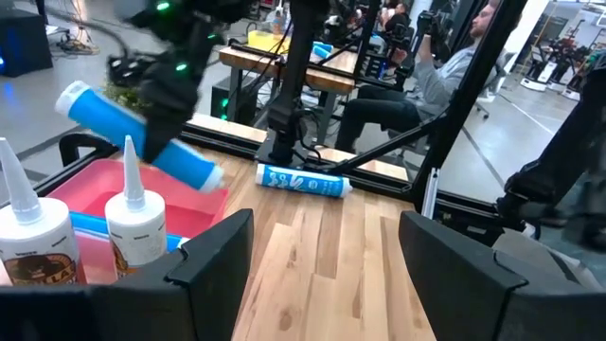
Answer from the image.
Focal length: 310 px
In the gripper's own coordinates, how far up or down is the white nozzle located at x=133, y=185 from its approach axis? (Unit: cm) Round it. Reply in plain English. The up/down offset of the white nozzle located at x=133, y=185 from the tool axis, in the gripper's own frame, is 4cm down.
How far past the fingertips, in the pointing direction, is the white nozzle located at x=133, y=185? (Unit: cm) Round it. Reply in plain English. Ignoring sideways offset, the white nozzle located at x=133, y=185 is ahead of the fingertips along the gripper's axis by 15cm.
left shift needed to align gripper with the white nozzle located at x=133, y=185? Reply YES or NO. YES
